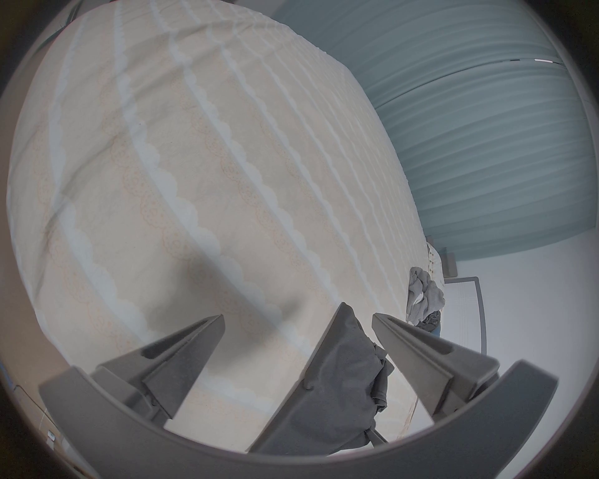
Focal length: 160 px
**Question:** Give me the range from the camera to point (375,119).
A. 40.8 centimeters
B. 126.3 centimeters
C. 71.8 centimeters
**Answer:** C

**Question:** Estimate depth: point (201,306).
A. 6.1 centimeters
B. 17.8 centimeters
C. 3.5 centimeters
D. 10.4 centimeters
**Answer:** D

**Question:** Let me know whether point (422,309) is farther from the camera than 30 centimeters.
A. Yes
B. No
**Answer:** A

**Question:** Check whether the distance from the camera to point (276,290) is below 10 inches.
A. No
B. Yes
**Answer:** B

